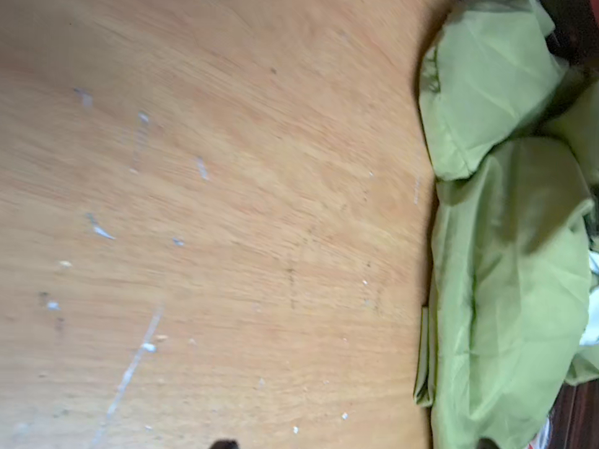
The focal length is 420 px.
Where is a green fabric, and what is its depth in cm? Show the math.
Position in the image: (515, 116)
Opposite edges: (530, 440), (537, 6)
Size in the image = sqrt((537 - 530)**2 + (440 - 6)**2) = 434 px
Actual size ~ 36.7 cm
Distance = focal length * actual size / size in the image = 420 * 36.7 / 434 = 35.5 cm
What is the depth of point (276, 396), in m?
0.250
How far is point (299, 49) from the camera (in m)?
0.235
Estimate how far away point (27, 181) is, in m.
0.150
